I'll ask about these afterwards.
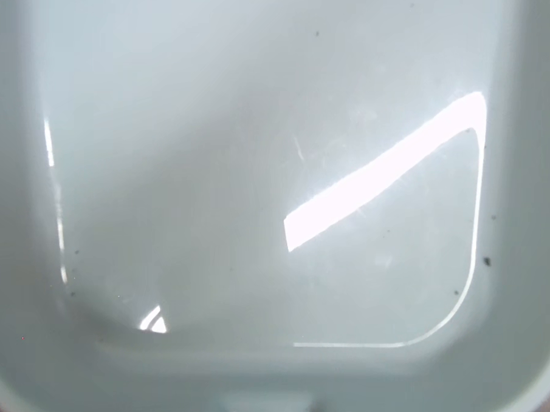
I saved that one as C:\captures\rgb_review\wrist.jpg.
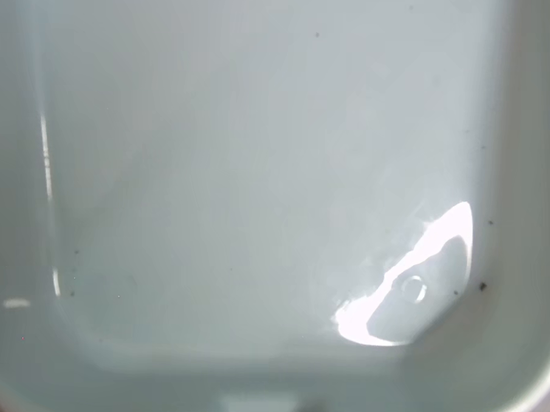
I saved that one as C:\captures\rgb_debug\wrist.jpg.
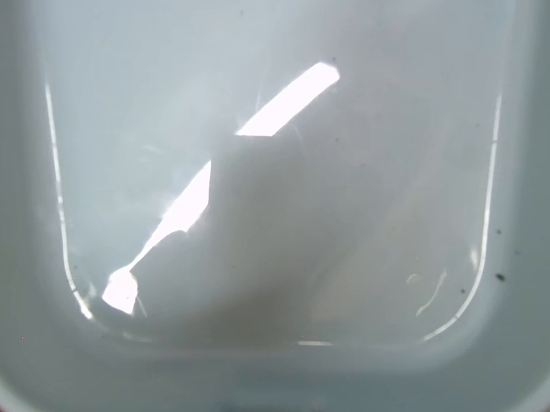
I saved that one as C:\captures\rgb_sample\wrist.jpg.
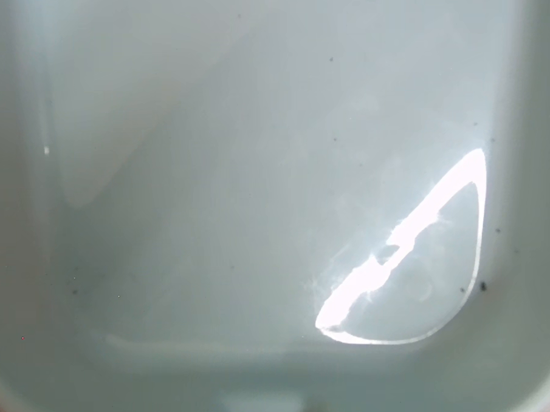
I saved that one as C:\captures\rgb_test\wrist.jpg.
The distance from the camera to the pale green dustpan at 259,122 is ten centimetres.
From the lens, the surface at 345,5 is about ten centimetres away.
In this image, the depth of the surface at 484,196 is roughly ten centimetres.
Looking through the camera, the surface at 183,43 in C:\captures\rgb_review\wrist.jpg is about ten centimetres away.
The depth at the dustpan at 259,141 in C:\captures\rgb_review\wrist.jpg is ten centimetres.
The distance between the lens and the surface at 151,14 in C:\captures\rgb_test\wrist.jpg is ten centimetres.
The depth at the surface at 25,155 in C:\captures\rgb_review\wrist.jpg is nine centimetres.
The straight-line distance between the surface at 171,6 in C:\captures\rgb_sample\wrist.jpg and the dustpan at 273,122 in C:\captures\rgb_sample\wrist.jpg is three centimetres.
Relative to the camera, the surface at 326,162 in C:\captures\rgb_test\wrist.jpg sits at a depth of ten centimetres.
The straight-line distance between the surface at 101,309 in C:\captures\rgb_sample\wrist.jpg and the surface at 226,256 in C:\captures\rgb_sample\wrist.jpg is three centimetres.
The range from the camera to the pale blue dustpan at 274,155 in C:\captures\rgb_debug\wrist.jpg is ten centimetres.
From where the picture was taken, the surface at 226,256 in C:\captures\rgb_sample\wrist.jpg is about ten centimetres away.
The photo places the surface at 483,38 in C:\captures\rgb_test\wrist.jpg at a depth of ten centimetres.
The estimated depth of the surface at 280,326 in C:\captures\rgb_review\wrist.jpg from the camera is ten centimetres.
